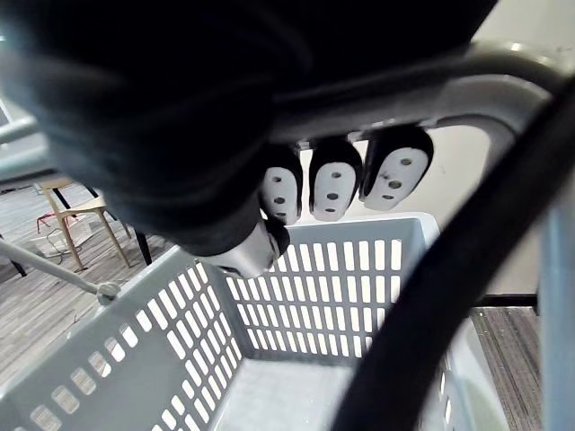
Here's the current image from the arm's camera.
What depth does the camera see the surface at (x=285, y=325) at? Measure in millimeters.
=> about 351 millimeters
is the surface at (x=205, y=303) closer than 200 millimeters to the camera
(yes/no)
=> no
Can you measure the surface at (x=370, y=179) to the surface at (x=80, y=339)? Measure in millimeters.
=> about 234 millimeters
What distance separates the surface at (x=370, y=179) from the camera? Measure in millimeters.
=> about 86 millimeters
